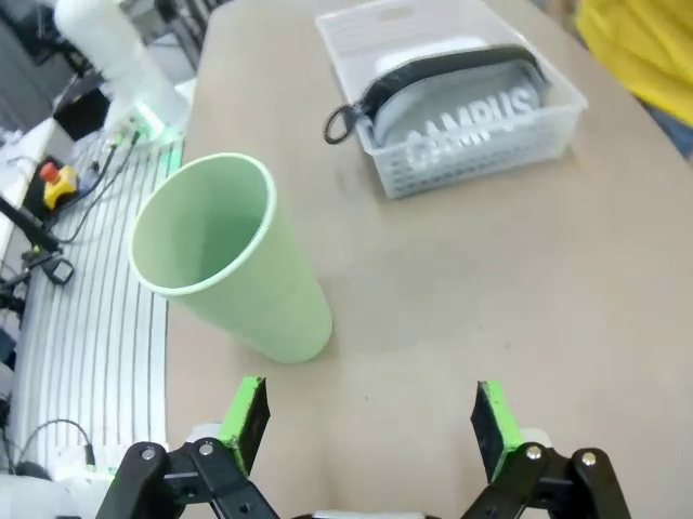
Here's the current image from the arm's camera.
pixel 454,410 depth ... 26.7 centimetres
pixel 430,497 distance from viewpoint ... 23.9 centimetres
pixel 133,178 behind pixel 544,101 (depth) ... 37.0 centimetres
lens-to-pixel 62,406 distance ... 48.9 centimetres
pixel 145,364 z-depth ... 50.0 centimetres
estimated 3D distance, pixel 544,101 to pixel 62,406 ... 78.2 centimetres
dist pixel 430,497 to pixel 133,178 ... 76.1 centimetres
